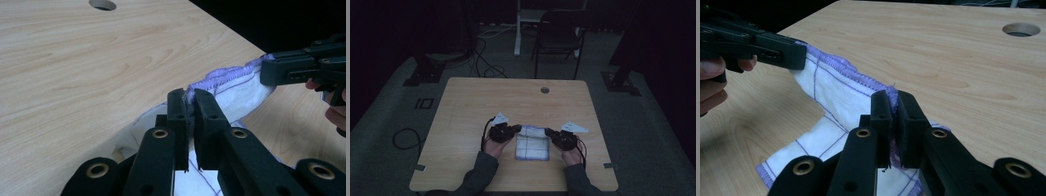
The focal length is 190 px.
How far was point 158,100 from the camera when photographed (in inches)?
9.18

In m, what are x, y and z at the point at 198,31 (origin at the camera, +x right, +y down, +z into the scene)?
(0.055, -0.141, 0.395)

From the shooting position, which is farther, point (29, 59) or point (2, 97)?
point (29, 59)

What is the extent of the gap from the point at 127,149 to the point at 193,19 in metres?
0.350

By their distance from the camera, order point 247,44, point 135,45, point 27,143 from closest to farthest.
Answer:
point 27,143 → point 135,45 → point 247,44

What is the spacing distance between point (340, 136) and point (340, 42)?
0.648 ft

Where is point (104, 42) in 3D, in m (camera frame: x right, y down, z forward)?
(-0.104, -0.084, 0.278)

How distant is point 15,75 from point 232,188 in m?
0.237

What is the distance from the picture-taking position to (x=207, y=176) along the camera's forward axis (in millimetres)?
177

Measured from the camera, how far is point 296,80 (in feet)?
0.527

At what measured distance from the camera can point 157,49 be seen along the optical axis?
30.5cm

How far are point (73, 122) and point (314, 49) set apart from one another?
23.8cm

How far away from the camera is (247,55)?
389mm

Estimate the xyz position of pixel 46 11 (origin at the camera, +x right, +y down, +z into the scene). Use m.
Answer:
(-0.198, -0.135, 0.286)

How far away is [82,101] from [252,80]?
17.2cm

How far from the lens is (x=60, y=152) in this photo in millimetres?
160

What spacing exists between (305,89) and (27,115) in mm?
450

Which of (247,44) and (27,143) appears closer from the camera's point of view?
(27,143)

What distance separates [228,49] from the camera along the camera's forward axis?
384 mm

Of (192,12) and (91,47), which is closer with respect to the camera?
(91,47)

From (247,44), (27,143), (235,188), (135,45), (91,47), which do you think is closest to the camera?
(235,188)

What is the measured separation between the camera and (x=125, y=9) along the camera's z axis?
36.5 cm

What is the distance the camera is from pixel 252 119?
0.861ft
